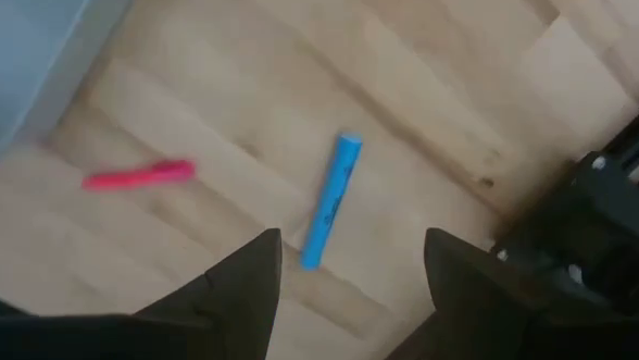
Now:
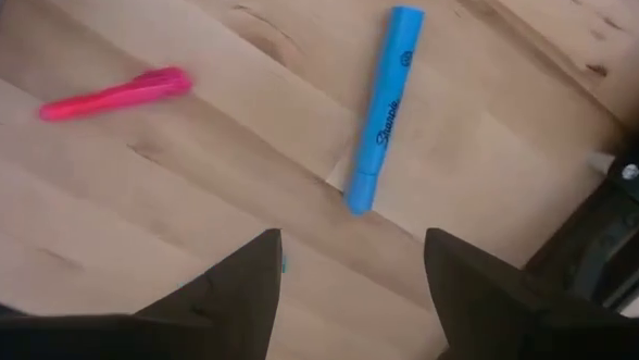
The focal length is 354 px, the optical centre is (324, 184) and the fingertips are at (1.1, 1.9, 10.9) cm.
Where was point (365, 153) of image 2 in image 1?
[316, 229]
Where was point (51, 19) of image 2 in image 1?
[100, 121]
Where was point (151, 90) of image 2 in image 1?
[166, 174]
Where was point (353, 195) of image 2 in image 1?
[307, 255]
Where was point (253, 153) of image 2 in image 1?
[237, 220]
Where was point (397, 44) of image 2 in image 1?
[341, 162]
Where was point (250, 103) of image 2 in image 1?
[237, 187]
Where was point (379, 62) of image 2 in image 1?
[328, 172]
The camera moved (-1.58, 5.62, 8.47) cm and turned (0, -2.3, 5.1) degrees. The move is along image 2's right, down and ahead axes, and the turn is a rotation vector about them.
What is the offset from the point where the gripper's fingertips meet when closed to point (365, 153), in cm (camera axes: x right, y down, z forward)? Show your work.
Same point in image 1: (316, 229)
Lens distortion: small
Corrected for the turn = (316, 229) rotated by (0, 2.3, -5.1) degrees = (334, 229)
Shift in y = 229 - 153 = 76 px
Pixels from centre = 229 - 184 = 45 px
Depth = (focal length * move down - pixels from centre * move ahead) / shift = (354 * 5.62 - 45 * 8.47) / 76 = (1989.48 - 381.15) / 76 = 1608.33 / 76 = 21.2 cm
Right of the camera = (x - centre x) * depth / focal length = (365 - 324) * 21.2 / 354 = 2.5 cm
Down from the camera = (y - centre y) * depth / focal length = (153 - 184) * 21.2 / 354 = -1.9 cm
From the fingertips = (right, down, depth) - fingertips = (2.5, -1.9, 21.2) - (1.1, 1.9, 10.9) = (1.4, -3.8, 10.3) cm
Between the fingers? no
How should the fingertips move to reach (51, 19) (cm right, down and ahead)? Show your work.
Same point in image 1: (100, 121)
Lens distortion: small
Corrected for the turn = (100, 121) rotated by (0, 2.3, -5.1) degrees = (115, 142)
Shift in y = 142 - 19 = 123 px
Pixels from centre = 142 - 184 = -42 px
Depth = (focal length * move down - pixels from centre * move ahead) / shift = (354 * 5.62 - (-42) * 8.47) / 123 = (1989.48 - (-355.74)) / 123 = 2345.22 / 123 = 19.1 cm
Right of the camera ~ -14.9 cm
Down from the camera ~ -9.0 cm
From the fingertips = (right, down, depth) - fingertips = (-14.9, -9.0, 19.1) - (1.1, 1.9, 10.9) = (-16.0, -10.9, 8.2) cm
Between the fingers? no
